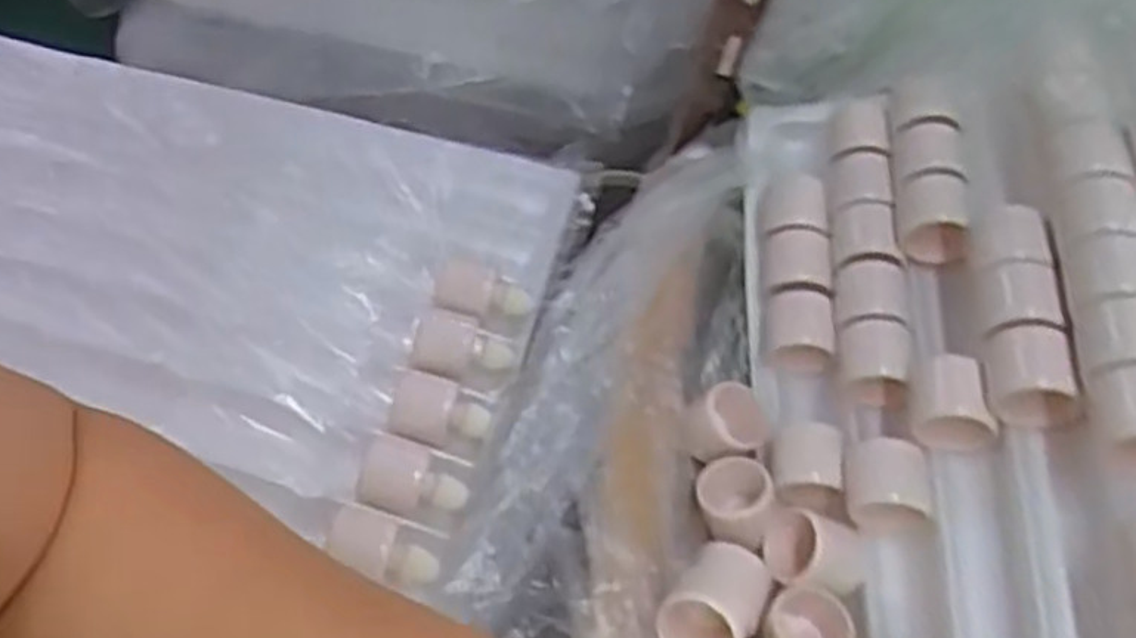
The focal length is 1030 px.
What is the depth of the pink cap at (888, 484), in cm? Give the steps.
Edge pixels: (881, 436), (881, 532)
True size ≈ 3.8 cm
Size in the image = 532 - 436 = 96 px
Distance from the camera = focal length · true size / size in the image = 1030 · 3.8 / 96 = 40.8 cm
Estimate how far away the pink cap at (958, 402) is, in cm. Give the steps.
Edge pixels: (953, 353), (953, 451)
True size ≈ 3.8 cm
Size in the image = 451 - 353 = 98 px
Distance from the camera = focal length · true size / size in the image = 1030 · 3.8 / 98 = 39.9 cm
